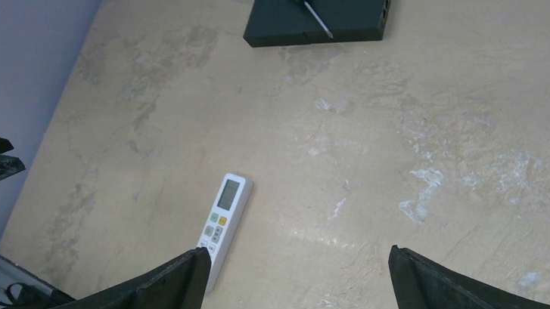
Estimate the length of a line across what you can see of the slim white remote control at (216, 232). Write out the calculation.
Real span ~ 3.9 cm
Endpoints: (203, 227), (231, 238)
Span in the image = sqrt((231 - 203)**2 + (238 - 227)**2) = 30 px
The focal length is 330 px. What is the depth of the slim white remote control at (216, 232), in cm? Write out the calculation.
Distance from the camera = focal length * real span / span in the image = 330 * 3.9 / 30 = 42.9 cm
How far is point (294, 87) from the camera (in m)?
0.438
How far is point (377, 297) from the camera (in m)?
0.329
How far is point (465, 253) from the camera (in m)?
0.307
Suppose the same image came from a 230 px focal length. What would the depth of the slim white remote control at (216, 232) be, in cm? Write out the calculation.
Distance from the camera = focal length * real span / span in the image = 230 * 3.9 / 30 = 29.9 cm
